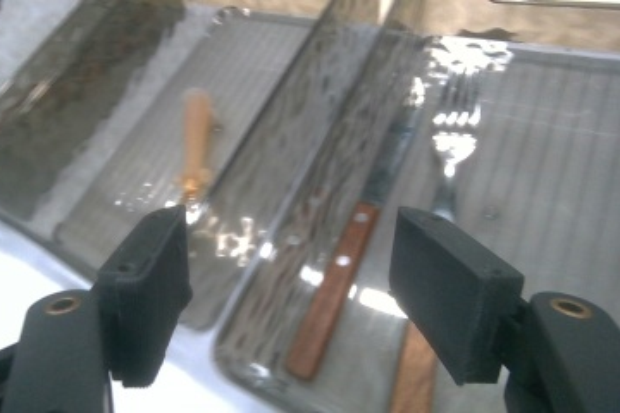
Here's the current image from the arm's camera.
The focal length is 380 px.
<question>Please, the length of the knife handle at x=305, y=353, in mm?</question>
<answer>~98 millimetres</answer>
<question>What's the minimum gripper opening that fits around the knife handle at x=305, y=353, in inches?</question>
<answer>~0.6 inches</answer>
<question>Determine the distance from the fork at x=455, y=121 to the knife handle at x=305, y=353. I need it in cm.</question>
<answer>~16.8 centimetres</answer>
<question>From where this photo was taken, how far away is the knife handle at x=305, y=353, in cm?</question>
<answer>~18.3 centimetres</answer>
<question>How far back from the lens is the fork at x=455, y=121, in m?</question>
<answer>~0.233 metres</answer>
